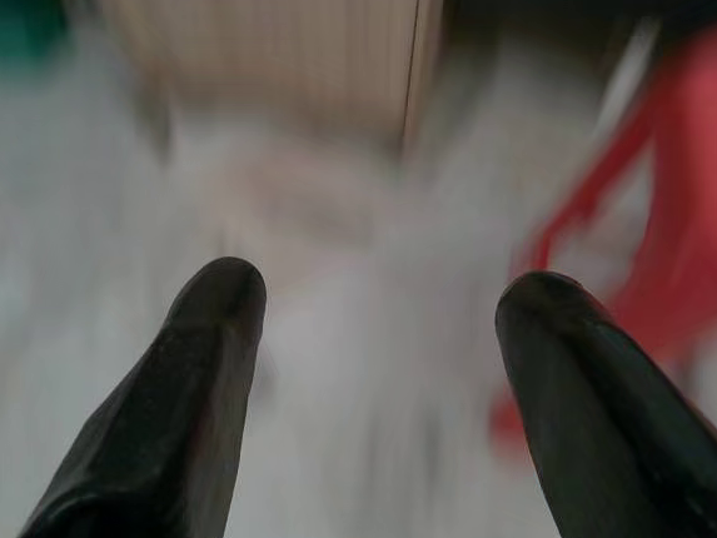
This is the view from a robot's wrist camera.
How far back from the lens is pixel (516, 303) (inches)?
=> 4.0 inches.
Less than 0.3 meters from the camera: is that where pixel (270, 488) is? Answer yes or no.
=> No.
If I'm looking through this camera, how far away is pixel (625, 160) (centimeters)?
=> 58.7 centimeters.
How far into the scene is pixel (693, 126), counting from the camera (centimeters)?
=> 44.1 centimeters.
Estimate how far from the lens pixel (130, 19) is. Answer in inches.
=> 35.1 inches.
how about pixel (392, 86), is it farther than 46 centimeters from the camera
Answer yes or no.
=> Yes.
